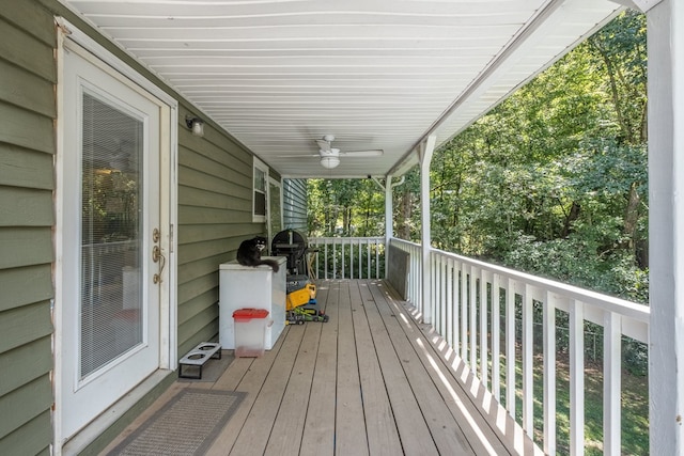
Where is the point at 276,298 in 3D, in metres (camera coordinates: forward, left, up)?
(3.32, 0.66, -0.71)

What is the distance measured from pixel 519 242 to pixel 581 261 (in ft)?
4.41

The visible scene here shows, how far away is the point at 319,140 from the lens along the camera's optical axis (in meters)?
3.89

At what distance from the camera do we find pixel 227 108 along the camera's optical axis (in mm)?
2975

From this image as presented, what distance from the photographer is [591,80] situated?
7.79 m

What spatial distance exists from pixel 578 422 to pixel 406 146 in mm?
3652

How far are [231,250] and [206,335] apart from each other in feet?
3.34

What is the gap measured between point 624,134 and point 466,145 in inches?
148

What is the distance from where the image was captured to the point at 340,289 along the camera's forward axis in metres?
5.98

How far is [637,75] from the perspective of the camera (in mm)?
6520

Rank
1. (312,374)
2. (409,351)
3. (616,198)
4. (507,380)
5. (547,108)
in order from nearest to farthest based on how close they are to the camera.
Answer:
(507,380) < (312,374) < (409,351) < (616,198) < (547,108)

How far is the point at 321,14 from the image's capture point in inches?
63.6

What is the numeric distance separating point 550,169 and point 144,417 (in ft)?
27.1

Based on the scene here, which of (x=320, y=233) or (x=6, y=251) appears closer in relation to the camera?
(x=6, y=251)

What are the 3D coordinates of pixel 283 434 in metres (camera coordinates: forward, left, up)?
(1.87, 0.33, -1.16)

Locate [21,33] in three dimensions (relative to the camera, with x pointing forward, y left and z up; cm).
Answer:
(134, 129, 79)

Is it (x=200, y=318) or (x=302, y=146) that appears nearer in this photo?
(x=200, y=318)

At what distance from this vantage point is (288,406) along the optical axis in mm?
2154

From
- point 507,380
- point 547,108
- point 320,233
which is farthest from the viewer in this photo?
point 320,233

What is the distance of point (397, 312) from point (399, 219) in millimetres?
9018

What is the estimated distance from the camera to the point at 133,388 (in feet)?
7.02

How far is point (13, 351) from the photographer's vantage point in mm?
1306
